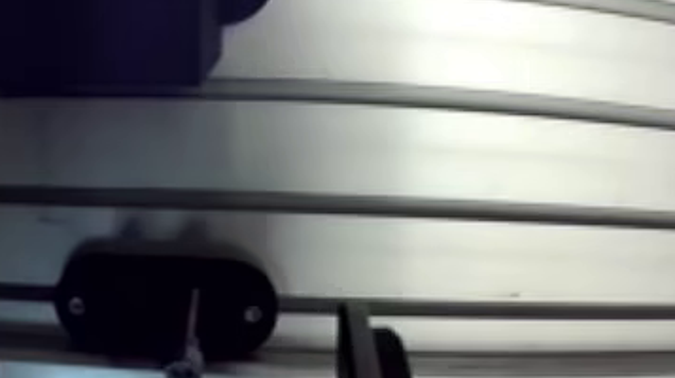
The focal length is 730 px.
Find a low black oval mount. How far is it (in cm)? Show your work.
Position in the image: (154, 297)
Endpoints: (53, 301), (276, 307)
Span in pixels = sqrt((276 - 53)^2 + (307 - 301)^2) = 223 px
Real span: about 10.4 cm
Distance from the camera = focal length * real span / span in pixels = 730 * 10.4 / 223 = 34.0 cm
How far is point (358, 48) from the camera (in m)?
0.292
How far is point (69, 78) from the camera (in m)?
0.228
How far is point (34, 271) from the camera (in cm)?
33.1
